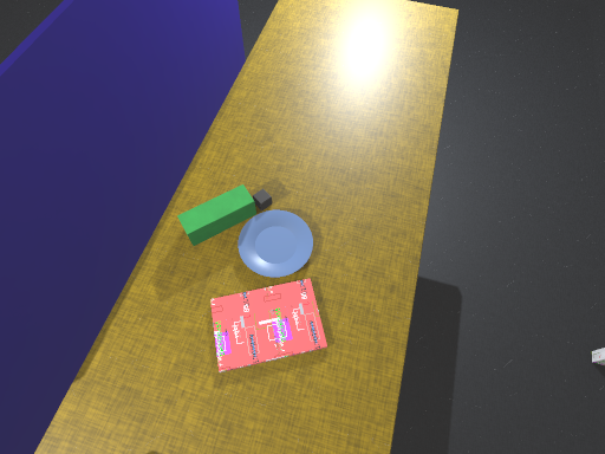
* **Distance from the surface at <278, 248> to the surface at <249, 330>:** 19.5 centimeters
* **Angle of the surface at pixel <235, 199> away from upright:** 90 degrees
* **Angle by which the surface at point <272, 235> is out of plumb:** 90 degrees
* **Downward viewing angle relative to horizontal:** 61 degrees
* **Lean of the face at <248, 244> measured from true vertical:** 70 degrees
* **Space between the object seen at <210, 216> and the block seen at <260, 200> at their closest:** 0.9 centimeters
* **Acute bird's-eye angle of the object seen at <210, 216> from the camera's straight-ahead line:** 56 degrees
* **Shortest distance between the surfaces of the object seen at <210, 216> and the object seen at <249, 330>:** 14.0 centimeters
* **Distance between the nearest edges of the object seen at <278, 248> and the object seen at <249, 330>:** 1.6 centimeters
